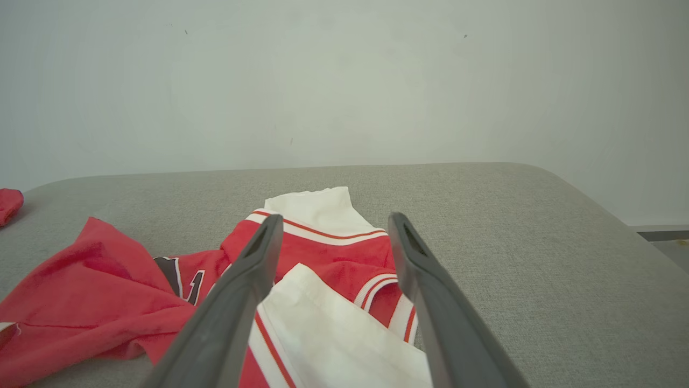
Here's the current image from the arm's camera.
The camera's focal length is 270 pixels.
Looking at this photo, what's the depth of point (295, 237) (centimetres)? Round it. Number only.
26
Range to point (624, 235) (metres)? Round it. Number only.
0.30
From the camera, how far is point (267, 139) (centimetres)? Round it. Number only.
65
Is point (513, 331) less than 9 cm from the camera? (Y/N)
N
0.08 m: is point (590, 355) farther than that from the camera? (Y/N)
Y
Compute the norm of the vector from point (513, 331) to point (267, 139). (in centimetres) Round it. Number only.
60
